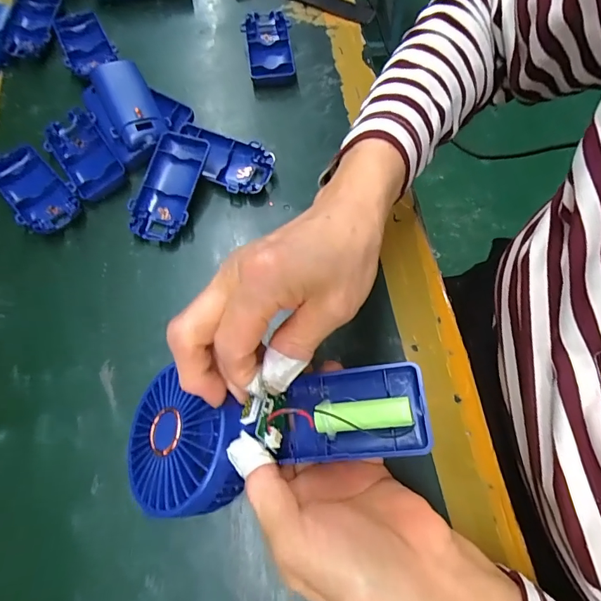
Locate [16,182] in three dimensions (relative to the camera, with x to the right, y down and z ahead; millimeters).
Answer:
(-252, -105, 370)

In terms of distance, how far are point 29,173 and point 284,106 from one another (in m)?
0.24

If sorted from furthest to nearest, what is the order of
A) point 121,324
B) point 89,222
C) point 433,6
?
1. point 89,222
2. point 121,324
3. point 433,6

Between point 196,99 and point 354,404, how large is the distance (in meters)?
0.33

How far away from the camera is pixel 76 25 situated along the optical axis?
1.477ft

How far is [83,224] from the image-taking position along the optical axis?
35.8 cm

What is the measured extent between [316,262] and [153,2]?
47.2cm

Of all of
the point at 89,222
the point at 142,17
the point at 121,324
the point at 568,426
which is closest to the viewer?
the point at 568,426

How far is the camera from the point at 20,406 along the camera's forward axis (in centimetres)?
29.1

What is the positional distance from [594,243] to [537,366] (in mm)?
70

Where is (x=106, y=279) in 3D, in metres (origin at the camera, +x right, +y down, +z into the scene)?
(-0.157, -0.017, 0.337)

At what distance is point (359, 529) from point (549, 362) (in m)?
0.13

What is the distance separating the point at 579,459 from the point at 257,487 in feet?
0.50

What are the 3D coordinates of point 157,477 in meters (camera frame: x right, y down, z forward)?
(-0.080, 0.098, 0.232)

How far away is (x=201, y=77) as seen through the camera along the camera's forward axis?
0.41 metres

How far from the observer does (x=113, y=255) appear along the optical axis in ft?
1.14

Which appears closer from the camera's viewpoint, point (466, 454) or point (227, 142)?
point (466, 454)

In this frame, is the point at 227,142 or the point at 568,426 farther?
the point at 227,142

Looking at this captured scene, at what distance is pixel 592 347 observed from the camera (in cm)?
19.9

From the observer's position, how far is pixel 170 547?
0.27m

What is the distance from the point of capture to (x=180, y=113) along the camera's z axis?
386mm

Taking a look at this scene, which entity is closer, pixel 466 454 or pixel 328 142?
pixel 466 454

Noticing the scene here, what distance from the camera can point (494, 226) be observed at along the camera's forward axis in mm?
1218
